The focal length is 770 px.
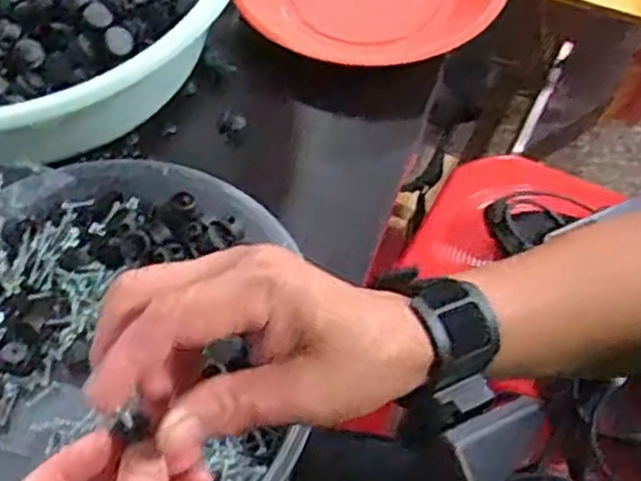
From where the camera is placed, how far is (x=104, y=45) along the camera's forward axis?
0.430 m

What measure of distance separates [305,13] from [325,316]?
33.4cm

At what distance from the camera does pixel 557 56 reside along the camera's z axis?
1.548 meters

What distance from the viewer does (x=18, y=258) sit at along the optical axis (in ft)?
1.406

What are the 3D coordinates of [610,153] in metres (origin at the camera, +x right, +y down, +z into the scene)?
(0.563, -0.169, 1.554)

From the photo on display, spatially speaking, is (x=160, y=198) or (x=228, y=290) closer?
(x=228, y=290)

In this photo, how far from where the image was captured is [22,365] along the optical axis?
402 millimetres

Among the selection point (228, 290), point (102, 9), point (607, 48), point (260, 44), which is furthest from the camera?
point (607, 48)

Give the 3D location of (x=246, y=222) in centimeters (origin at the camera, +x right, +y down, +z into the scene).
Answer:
(-4.2, -1.0, 43.2)

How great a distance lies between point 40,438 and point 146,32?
0.237 metres

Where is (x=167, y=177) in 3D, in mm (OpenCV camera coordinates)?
(-91, -37, 448)

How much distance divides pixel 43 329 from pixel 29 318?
0.034 feet

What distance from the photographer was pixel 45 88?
43.4 centimetres

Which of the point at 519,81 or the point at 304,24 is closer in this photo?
the point at 304,24

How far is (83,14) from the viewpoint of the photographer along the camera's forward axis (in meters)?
0.430

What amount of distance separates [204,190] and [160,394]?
0.164 metres

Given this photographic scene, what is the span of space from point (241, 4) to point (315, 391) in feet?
1.086

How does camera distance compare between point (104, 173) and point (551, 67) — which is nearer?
point (104, 173)

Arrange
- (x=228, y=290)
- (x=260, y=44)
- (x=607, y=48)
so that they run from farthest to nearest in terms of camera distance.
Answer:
(x=607, y=48)
(x=260, y=44)
(x=228, y=290)

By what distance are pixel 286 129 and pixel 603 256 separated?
0.243 m

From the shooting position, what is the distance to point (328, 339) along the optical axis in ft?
0.912

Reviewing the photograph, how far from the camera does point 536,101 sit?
1580 millimetres

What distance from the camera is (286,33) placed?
52.7 centimetres
